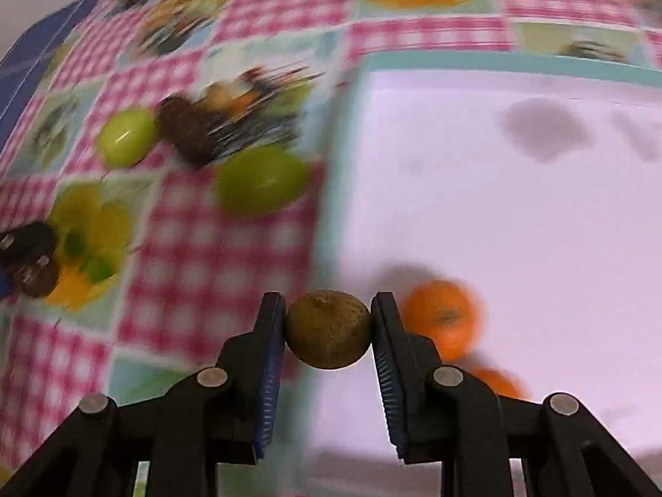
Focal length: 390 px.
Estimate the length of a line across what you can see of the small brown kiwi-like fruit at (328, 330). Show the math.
Physical size ~ 2.4 cm
Edge pixels: (328, 289), (328, 370)
Apparent size = 370 - 289 = 81 px
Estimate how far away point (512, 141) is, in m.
0.206
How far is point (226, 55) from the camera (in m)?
0.304
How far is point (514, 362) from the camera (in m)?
0.152
